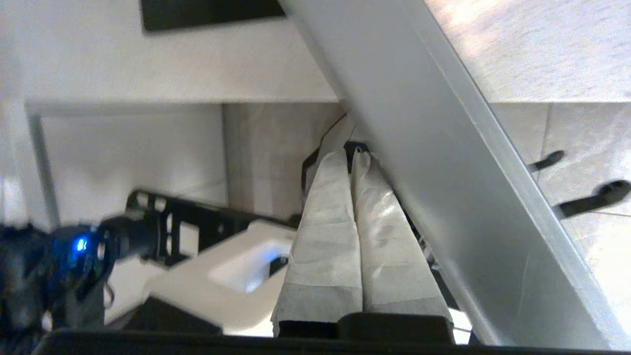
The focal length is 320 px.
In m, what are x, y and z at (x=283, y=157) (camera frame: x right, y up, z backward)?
(-0.135, 0.089, -1.299)

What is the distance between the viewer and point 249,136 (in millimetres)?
1338

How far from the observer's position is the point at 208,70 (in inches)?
17.01

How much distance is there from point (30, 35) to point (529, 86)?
78.2 cm

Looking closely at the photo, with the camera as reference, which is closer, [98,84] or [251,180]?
[98,84]

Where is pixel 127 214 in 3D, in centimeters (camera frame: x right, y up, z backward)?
(-33.9, -6.3, -56.6)

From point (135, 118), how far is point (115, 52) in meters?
0.49

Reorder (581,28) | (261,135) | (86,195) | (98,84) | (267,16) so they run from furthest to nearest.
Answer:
1. (261,135)
2. (86,195)
3. (98,84)
4. (267,16)
5. (581,28)

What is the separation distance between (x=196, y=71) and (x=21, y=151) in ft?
1.79

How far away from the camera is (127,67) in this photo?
49.3 cm

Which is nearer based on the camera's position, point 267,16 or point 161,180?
point 267,16

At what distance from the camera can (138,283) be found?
3.303ft

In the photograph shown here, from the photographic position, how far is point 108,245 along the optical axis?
1.628 feet

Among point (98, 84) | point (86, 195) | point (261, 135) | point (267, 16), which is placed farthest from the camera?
point (261, 135)

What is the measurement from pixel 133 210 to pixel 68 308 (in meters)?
0.19

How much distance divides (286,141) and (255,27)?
0.89m

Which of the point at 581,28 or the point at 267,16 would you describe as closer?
the point at 581,28

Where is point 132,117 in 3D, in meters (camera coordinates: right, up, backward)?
(-0.543, 0.182, -0.930)

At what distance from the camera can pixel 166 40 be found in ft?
1.48

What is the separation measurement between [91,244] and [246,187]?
950 mm

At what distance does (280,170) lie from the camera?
52.10 inches

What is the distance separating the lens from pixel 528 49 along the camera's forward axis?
0.945ft

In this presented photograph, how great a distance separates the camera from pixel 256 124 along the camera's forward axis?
4.291ft
